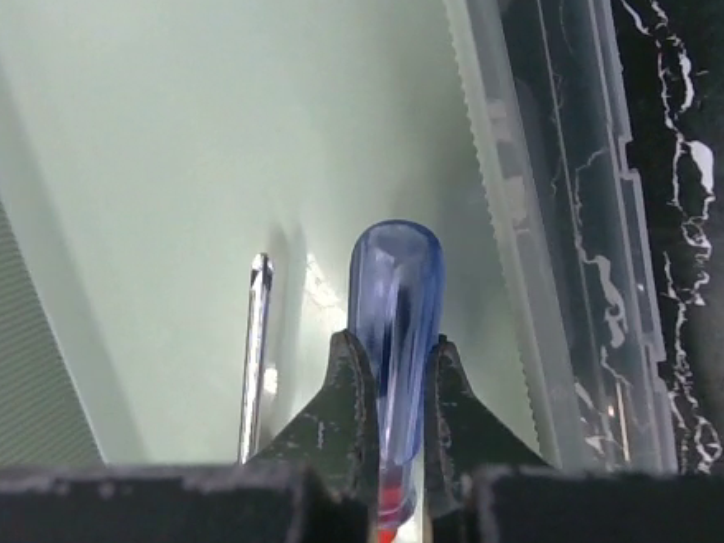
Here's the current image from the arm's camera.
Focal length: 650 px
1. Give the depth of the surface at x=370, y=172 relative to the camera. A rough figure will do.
164 millimetres.
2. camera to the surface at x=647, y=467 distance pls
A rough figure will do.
354 millimetres.
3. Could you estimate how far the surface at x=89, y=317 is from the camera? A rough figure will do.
208 millimetres.
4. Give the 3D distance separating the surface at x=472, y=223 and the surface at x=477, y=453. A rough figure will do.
84 millimetres.
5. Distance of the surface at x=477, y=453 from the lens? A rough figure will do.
81 millimetres.
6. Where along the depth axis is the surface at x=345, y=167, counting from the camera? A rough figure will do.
165 millimetres.
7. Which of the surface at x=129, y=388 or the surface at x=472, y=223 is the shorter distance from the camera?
The surface at x=472, y=223.
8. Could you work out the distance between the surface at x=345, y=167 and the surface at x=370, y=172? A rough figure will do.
7 millimetres.
